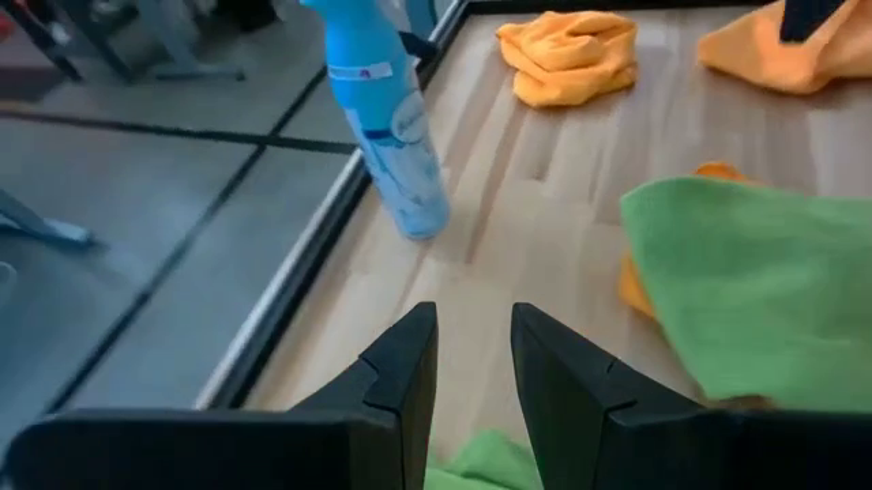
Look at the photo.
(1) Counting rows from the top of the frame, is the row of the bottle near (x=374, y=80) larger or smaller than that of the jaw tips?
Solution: Smaller
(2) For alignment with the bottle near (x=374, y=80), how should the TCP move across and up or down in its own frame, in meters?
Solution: Left 0.054 meters, up 0.061 meters
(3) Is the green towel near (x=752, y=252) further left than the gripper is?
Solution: No
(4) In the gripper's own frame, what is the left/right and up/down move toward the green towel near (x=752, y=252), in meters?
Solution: Right 0.196 meters, down 0.045 meters
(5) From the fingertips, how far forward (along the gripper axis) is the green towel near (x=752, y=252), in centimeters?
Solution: 17.4 centimeters
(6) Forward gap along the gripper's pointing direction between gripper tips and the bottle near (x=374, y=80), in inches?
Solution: 8.5 inches
